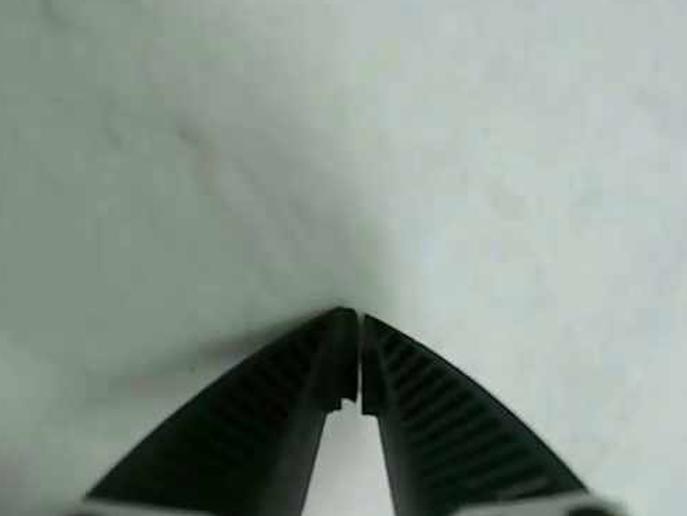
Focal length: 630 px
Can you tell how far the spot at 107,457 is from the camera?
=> approximately 12.4 centimeters
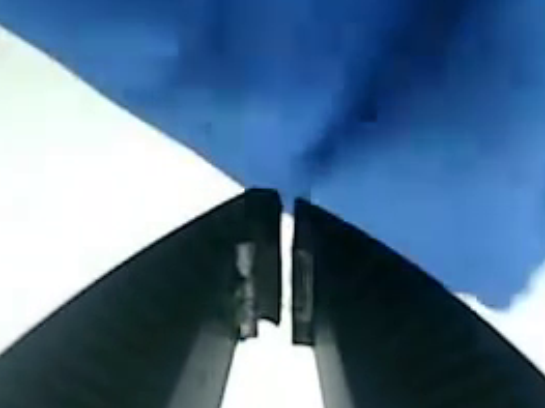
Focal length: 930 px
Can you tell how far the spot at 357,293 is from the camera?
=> approximately 11.5 centimeters
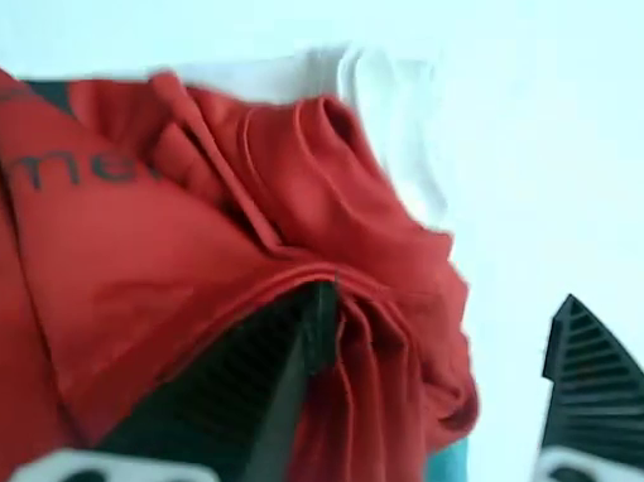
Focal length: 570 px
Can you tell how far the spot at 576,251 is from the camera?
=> approximately 22.1 centimeters
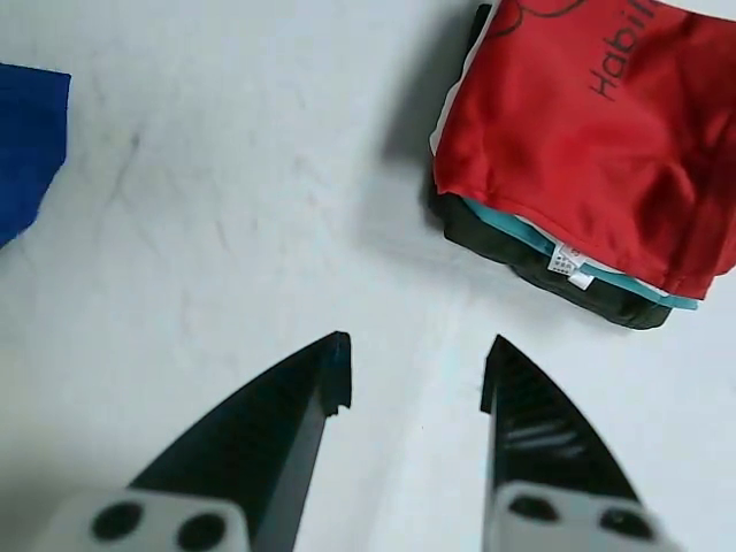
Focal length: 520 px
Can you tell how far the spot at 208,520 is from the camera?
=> approximately 7.3 centimeters
